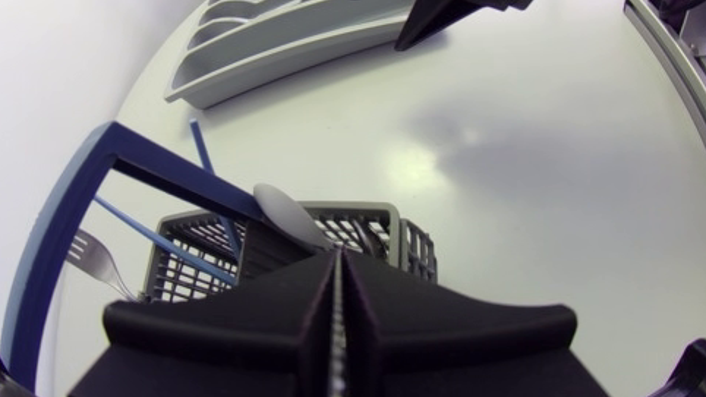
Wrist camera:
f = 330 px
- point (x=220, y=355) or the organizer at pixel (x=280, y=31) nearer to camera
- point (x=220, y=355)
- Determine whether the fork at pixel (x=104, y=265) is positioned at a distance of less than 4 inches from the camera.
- no
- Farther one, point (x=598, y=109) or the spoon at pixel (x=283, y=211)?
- point (x=598, y=109)
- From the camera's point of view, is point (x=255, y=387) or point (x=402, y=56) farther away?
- point (x=402, y=56)
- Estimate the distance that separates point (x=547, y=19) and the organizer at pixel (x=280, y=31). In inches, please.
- approximately 13.0 inches
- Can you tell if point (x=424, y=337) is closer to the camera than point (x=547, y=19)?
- yes
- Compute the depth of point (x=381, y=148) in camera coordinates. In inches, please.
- approximately 11.5 inches
